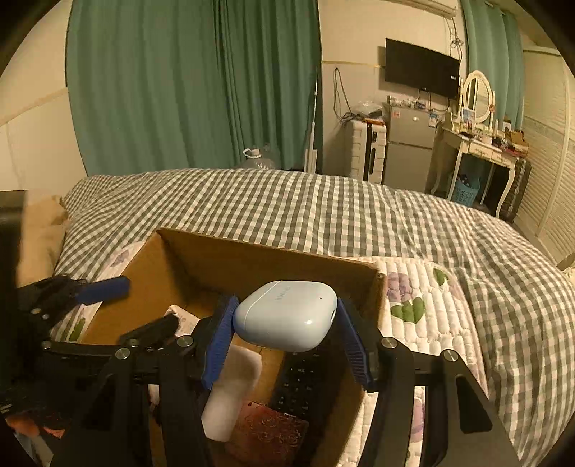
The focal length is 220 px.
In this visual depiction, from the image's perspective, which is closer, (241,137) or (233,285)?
(233,285)

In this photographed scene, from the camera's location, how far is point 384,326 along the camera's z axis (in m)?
0.22

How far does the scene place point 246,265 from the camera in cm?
19.4

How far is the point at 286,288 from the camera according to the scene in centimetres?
11.9

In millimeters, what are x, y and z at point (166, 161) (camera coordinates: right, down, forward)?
(-791, -524, 1231)

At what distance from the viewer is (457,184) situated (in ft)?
4.77

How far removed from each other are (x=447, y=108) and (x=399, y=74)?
0.56 m

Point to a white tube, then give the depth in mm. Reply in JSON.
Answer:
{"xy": [230, 392], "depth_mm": 160}

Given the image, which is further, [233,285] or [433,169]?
[433,169]

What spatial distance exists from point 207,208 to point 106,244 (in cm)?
22.4

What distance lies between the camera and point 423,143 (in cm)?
140.1

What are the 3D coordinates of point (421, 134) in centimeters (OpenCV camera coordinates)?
(104.3, -83.7, 136.1)

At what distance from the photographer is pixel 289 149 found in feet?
6.80

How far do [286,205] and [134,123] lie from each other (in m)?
1.19

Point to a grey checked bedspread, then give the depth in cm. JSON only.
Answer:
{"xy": [323, 208], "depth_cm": 36.6}

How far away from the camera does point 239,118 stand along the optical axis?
6.390ft

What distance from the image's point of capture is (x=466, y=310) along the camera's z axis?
0.20 m

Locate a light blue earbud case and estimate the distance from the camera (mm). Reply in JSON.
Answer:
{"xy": [288, 314], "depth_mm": 97}

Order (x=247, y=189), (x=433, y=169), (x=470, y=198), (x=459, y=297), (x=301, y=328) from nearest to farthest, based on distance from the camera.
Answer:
(x=301, y=328), (x=459, y=297), (x=247, y=189), (x=470, y=198), (x=433, y=169)

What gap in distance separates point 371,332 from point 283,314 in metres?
0.04
